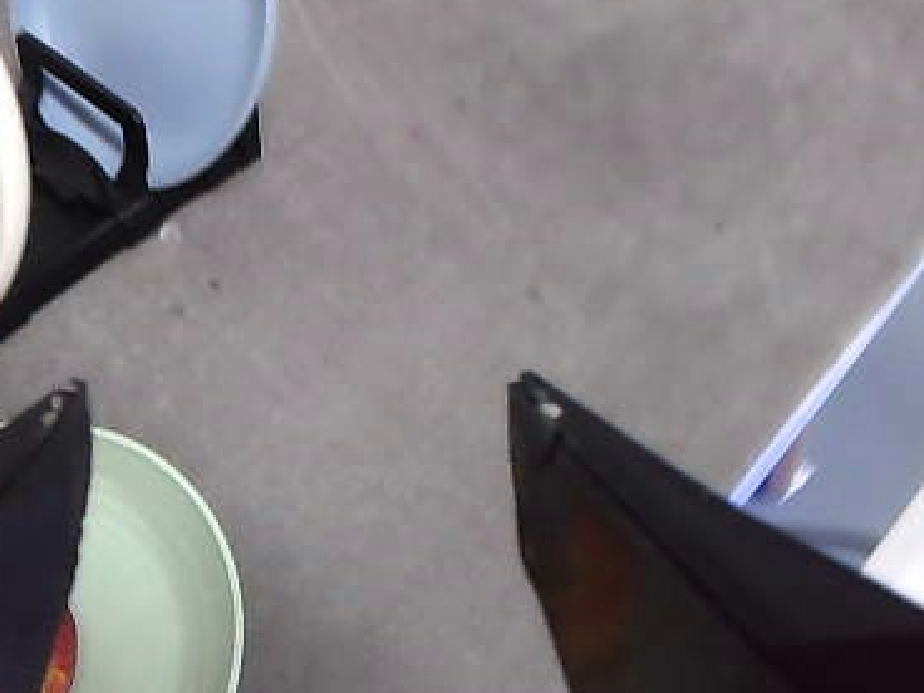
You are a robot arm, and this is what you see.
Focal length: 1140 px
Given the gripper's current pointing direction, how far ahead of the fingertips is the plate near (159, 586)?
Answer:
The approach-axis offset between the TCP and the plate near (159, 586) is 0.280 m.
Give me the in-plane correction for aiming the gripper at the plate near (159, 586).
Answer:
The gripper is lined up with the plate near (159, 586) once it moves 0.061 m left and 0.258 m down.
